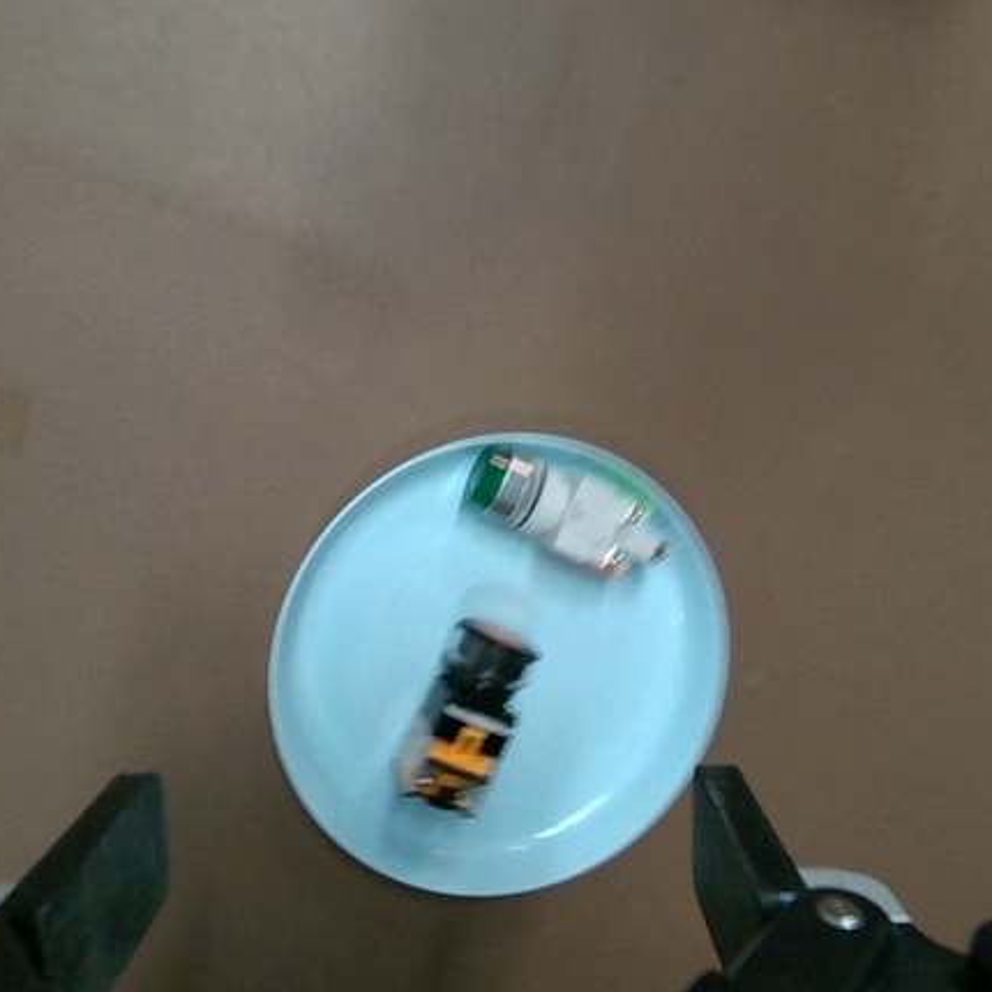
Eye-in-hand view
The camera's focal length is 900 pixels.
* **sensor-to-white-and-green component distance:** 33.7 centimetres
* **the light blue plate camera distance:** 34.6 centimetres
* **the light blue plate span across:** 18.7 centimetres
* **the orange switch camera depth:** 33.2 centimetres
